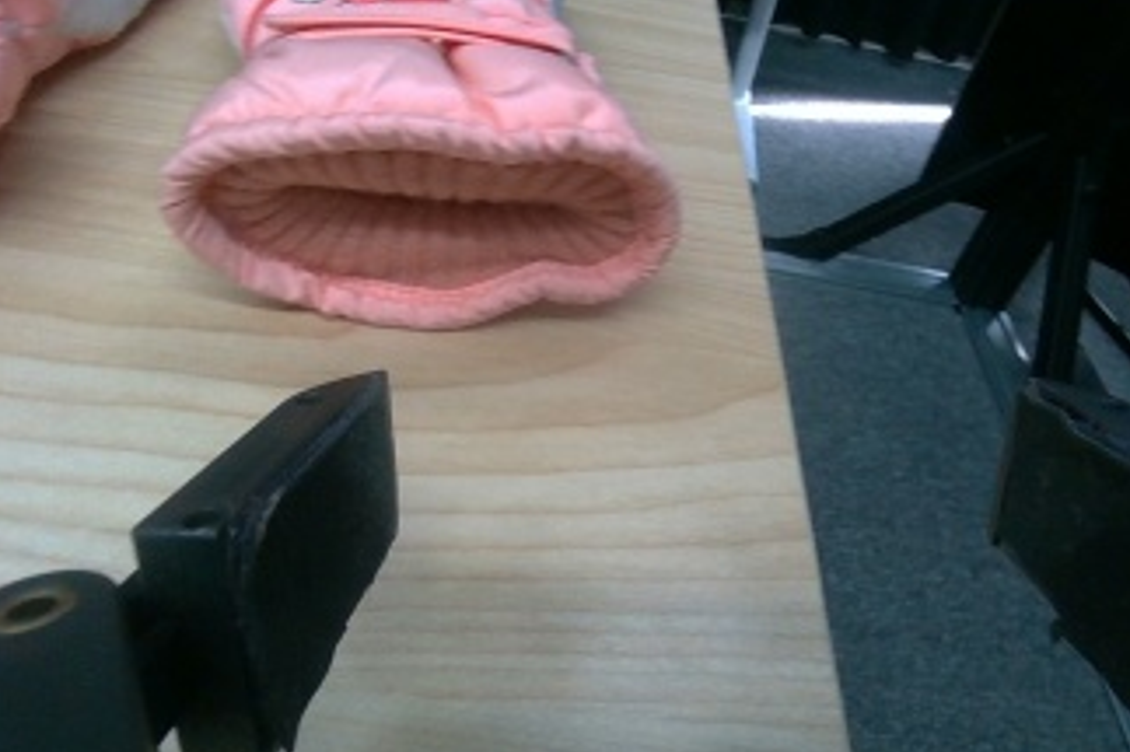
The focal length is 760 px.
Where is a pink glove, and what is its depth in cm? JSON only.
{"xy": [421, 183], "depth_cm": 14.5}
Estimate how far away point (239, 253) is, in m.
0.154
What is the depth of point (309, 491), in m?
0.073
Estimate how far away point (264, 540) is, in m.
0.065
